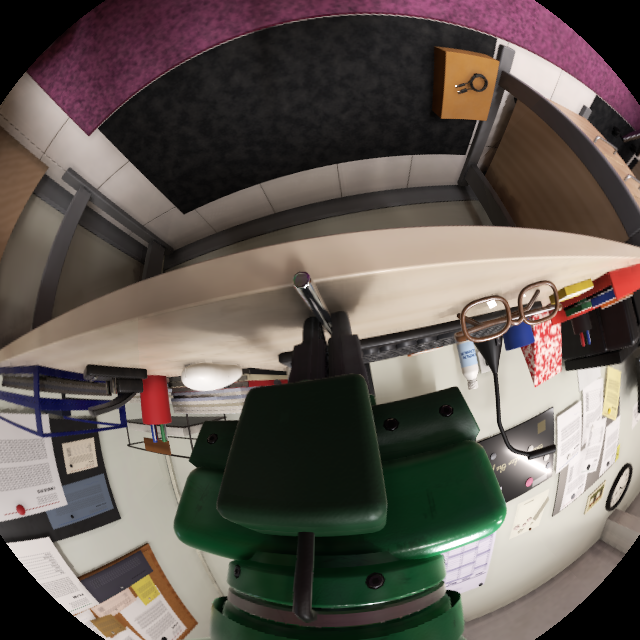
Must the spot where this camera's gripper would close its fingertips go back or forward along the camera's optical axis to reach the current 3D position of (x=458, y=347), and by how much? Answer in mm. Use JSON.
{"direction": "forward", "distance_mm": 292}

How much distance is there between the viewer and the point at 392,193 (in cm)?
92.7

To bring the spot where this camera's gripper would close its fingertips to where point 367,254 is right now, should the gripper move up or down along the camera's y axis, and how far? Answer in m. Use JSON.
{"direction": "up", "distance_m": 0.039}

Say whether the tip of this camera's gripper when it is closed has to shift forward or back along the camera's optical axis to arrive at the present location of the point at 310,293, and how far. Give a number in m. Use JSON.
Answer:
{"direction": "back", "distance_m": 0.064}

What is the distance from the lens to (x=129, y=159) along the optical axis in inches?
18.86

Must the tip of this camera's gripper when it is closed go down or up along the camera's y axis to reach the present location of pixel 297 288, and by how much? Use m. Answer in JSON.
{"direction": "up", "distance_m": 0.020}

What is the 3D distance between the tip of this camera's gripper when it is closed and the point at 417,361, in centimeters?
70.4

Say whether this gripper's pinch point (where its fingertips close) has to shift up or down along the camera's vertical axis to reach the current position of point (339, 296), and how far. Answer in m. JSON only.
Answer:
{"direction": "up", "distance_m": 0.021}

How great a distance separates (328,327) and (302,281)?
0.07 m

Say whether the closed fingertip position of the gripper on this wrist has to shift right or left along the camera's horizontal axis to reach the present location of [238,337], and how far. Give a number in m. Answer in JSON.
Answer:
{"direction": "left", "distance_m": 0.073}

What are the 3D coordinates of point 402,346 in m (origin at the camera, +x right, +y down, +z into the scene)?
(0.107, 0.034, 0.287)

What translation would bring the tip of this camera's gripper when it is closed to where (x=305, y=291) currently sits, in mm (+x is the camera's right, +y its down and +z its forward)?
(-12, -19, -68)

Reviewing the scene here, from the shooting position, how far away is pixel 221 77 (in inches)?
13.52

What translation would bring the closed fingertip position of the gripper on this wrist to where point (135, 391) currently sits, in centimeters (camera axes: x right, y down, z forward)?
(-28.6, 10.1, 10.4)

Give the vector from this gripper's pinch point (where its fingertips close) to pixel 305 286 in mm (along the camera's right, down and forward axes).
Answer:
(-12, -20, -71)

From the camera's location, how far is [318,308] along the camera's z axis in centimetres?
11.4

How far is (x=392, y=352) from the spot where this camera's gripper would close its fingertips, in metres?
0.19

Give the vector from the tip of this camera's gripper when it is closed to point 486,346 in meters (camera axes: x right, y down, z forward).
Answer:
(0.451, 0.065, 0.364)
